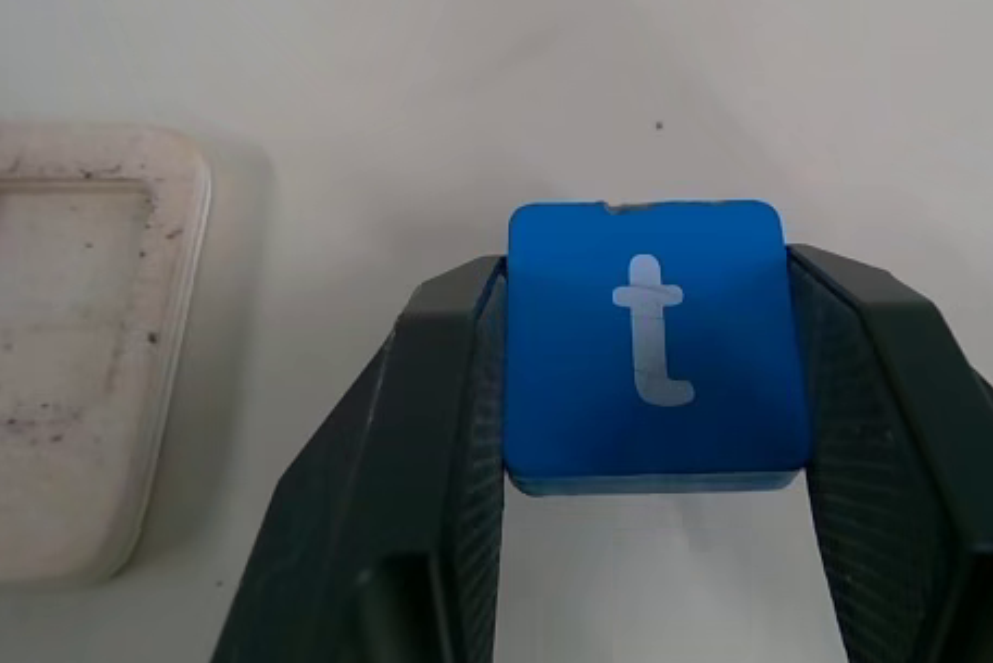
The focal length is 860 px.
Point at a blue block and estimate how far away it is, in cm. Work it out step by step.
Location: (652, 361)
Opposite edges: (657, 205), (657, 490)
Size in pixels = 490 − 205 = 285 px
Real size ≈ 3.2 cm
Depth = focal length × real size / size in pixels = 860 × 3.2 / 285 = 9.7 cm
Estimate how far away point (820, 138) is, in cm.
13.7
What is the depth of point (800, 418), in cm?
8.8
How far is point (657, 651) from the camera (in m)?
0.10
